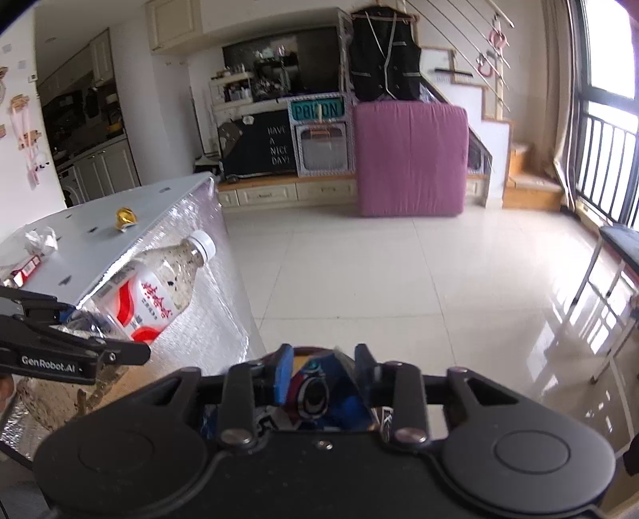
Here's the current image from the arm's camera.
Tell me the distance from the viewpoint to the spot at (x=86, y=271). I need it in centimeters. Reply in plain English.
Estimated at 31.5cm.
From this vantage point, how far off is the spot at (x=490, y=165) in centimeters? Reply in plain English.
Around 179.5cm.
If I'm looking through this camera, how far away is the spot at (x=225, y=300) in centimeters? Reply in plain English.
Depth: 63.7cm.
